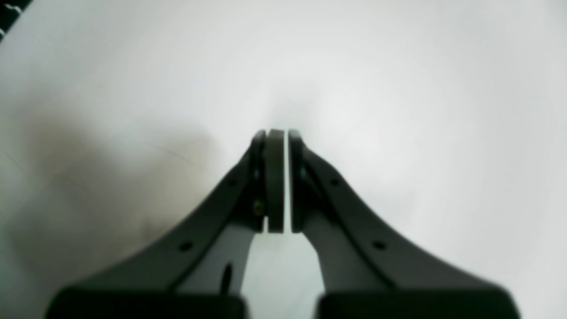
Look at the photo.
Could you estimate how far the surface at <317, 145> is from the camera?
21.1 cm
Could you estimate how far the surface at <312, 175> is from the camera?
8.7 cm
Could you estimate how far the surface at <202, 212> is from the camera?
7.0 cm
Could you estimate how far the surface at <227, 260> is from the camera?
7.2 cm
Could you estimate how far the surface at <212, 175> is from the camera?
19.2 cm
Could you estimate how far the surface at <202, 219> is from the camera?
6.7 cm
